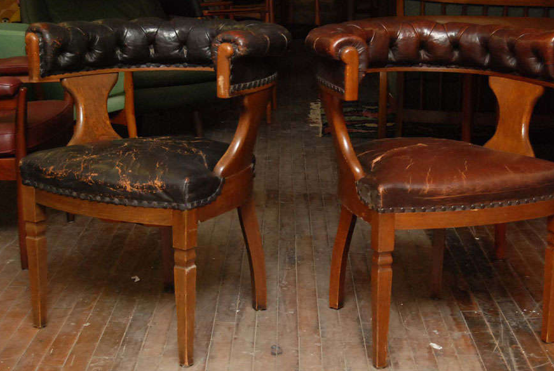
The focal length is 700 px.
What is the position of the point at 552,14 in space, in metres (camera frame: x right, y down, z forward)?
(1.36, -0.85, 3.45)

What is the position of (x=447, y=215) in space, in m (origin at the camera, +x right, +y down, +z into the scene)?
(0.42, 0.07, 1.74)

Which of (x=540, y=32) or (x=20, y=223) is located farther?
(x=20, y=223)

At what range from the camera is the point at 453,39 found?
2113mm

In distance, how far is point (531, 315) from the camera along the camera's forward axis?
7.03 feet

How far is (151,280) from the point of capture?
241 centimetres

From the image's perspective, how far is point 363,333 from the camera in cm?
204

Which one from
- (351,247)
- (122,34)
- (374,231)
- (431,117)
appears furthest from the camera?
(431,117)

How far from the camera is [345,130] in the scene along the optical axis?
1903 millimetres

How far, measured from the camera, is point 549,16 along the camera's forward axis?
3434 mm

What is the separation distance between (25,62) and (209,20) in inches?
29.1

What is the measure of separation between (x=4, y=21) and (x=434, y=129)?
3.46m

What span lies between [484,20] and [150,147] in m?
1.52

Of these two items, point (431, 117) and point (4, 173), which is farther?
point (431, 117)

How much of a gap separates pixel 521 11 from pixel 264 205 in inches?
63.3

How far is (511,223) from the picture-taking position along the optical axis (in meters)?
2.91

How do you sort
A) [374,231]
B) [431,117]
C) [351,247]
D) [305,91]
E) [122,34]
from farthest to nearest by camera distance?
[305,91] → [431,117] → [351,247] → [122,34] → [374,231]

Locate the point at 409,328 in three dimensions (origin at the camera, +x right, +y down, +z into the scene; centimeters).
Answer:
(39, 42, 207)

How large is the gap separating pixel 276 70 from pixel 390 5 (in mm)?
3253

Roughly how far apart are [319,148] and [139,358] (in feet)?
7.70

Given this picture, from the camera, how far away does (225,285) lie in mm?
2366

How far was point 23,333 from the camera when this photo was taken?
6.74 feet
